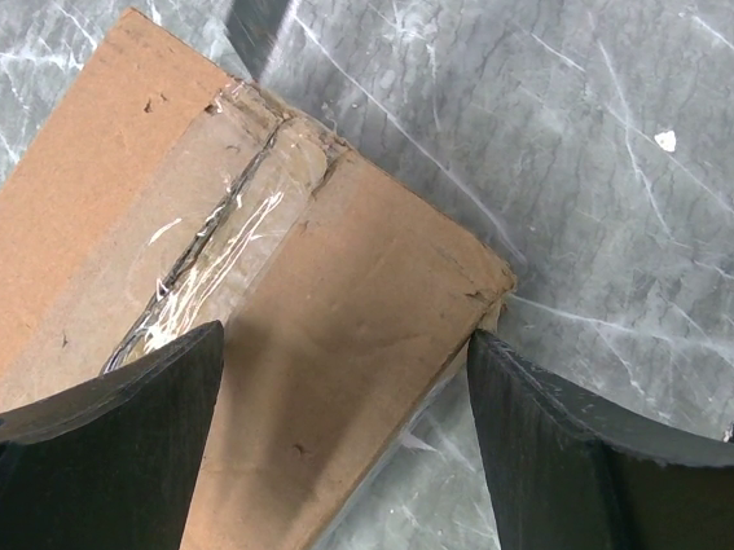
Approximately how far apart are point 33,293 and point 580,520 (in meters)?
0.176

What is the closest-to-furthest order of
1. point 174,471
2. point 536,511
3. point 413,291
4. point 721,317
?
point 536,511 < point 174,471 < point 413,291 < point 721,317

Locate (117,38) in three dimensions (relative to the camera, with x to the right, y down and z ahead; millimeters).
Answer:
(-86, -82, 173)

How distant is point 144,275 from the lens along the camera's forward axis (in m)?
0.159

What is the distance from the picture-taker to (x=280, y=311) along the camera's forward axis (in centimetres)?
14.9

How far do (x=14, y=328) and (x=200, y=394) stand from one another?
0.088 metres

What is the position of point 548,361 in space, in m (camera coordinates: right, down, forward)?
(0.081, 0.039, 0.227)

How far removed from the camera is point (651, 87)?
0.750 ft

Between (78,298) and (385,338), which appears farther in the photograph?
(78,298)

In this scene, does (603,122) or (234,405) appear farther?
(603,122)

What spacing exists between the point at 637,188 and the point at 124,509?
0.748 ft

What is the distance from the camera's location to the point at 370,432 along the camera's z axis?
0.141 m

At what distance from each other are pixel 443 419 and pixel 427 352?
10.8 centimetres

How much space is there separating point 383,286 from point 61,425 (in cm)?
8.8

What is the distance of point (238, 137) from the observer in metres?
0.158

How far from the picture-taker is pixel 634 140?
22.8cm

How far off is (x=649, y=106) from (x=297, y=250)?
0.593 feet

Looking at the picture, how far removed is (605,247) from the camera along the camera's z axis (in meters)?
0.226

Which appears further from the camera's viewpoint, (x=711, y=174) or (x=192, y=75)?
(x=711, y=174)

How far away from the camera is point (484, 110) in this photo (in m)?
0.246

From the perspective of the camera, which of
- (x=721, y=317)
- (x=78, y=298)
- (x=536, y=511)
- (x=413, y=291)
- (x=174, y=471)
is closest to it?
(x=536, y=511)

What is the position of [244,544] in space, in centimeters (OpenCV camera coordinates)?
(-3.5, 7.8, 14.4)

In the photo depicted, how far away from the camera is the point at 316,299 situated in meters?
0.147
